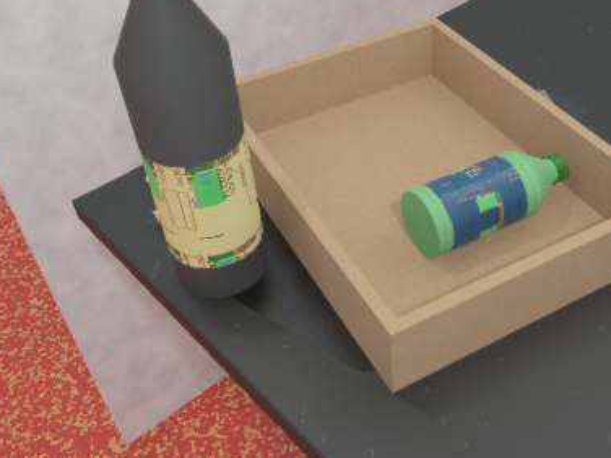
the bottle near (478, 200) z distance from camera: 0.671 metres.
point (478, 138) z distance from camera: 0.836 metres.
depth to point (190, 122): 0.568 metres.
